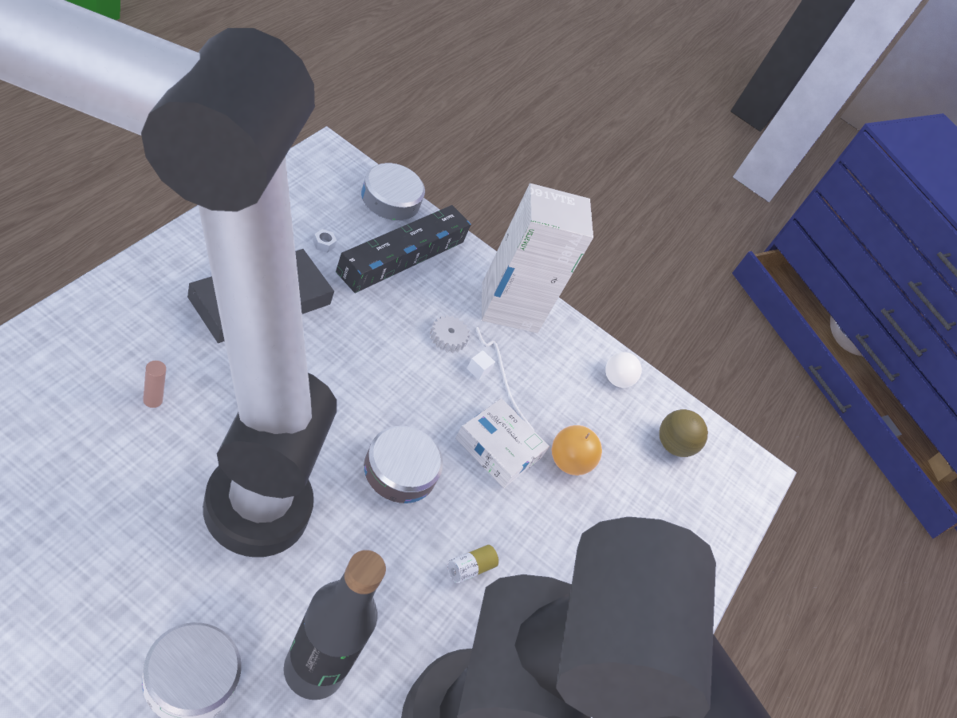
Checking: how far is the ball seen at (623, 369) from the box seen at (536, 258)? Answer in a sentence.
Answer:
The Euclidean distance from the ball seen at (623, 369) to the box seen at (536, 258) measures 19.2 cm.
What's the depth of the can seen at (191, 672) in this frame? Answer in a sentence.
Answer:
The camera sees the can seen at (191, 672) at a depth of 85.9 cm.
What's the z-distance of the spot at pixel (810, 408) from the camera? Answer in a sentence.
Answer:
From the viewpoint of this photo, the spot at pixel (810, 408) is 241.8 cm away.
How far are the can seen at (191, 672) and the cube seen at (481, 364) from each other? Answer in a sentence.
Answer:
Going straight from the can seen at (191, 672) to the cube seen at (481, 364) covers 50.6 cm.
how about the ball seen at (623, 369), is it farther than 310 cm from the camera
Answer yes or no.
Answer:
No
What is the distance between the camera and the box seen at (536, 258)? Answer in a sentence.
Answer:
Looking through the camera, the box seen at (536, 258) is about 117.7 cm away.
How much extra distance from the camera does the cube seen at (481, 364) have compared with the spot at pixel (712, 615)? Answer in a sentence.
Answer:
With the spot at pixel (712, 615) set to zero depth, the cube seen at (481, 364) sits at 49.0 cm.
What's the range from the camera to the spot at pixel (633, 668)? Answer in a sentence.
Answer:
The range from the camera to the spot at pixel (633, 668) is 64.3 cm.
